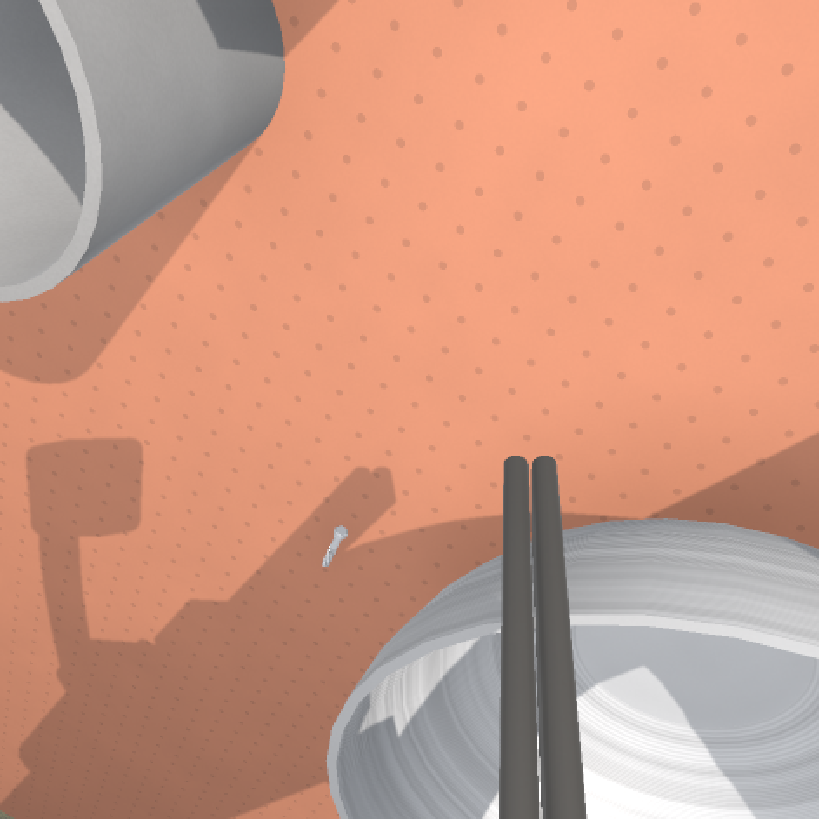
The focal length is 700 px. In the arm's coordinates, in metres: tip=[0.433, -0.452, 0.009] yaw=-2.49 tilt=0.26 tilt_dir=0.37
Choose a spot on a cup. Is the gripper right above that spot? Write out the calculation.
Cup: pixel (136, 115)
Where the gripper would land: (577, 357)
Offset right in the picture: about -0.070 m
Offset up in the picture: about 0.073 m
Picture right, in the arm's axes = (cos(yaw), sin(yaw)) = (cos(-2.49), sin(-2.49)) = (-0.795, -0.606)
Picture up, in the arm's axes = (-sin(yaw), cos(yaw)) = (0.606, -0.795)
Move = offset right * picture right + offset up * picture up = -0.070 * (-0.795, -0.606) + 0.073 * (0.606, -0.795) = (0.100, -0.016) m
Goal = tip + move = (0.433, -0.452) + (0.100, -0.016) = (0.533, -0.468) m
Length of the move = sqrt(0.100^2 + (-0.016)^2) = 0.101 m
Lined up (within 0.02 m)? 0.101 >= 0.02, so no
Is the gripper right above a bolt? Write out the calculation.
Bolt: pixel (334, 545)
Where the gripper would land: (577, 357)
Offset right in the picture: about -0.090 m
Offset up in the picture: about -0.090 m
Picture right, in the arm's axes = (cos(yaw), sin(yaw)) = (cos(-2.49), sin(-2.49)) = (-0.795, -0.606)
Picture up, in the arm's axes = (-sin(yaw), cos(yaw)) = (0.606, -0.795)
Move = offset right * picture right + offset up * picture up = -0.090 * (-0.795, -0.606) + (-0.090) * (0.606, -0.795) = (0.017, 0.126) m
Goal = tip + move = (0.433, -0.452) + (0.017, 0.126) = (0.450, -0.326) m
Length of the move = sqrt(0.017^2 + 0.126^2) = 0.127 m
Lined up (within 0.02 m)? 0.127 >= 0.02, so no
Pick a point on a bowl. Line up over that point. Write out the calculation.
Bowl: pixel (706, 701)
Where the gripper would land: (577, 357)
Offset right in the picture: about 0.056 m
Offset up in the picture: about -0.133 m
Picture right, in the arm's axes = (cos(yaw), sin(yaw)) = (cos(-2.49), sin(-2.49)) = (-0.795, -0.606)
Picture up, in the arm's axes = (-sin(yaw), cos(yaw)) = (0.606, -0.795)
Move = offset right * picture right + offset up * picture up = 0.056 * (-0.795, -0.606) + (-0.133) * (0.606, -0.795) = (-0.125, 0.072) m
Goal = tip + move = (0.433, -0.452) + (-0.125, 0.072) = (0.308, -0.380) m
Length of the move = sqrt((-0.125)^2 + 0.072^2) = 0.144 m
Already lined up (within 0.02 m)? 0.144 >= 0.02, so no
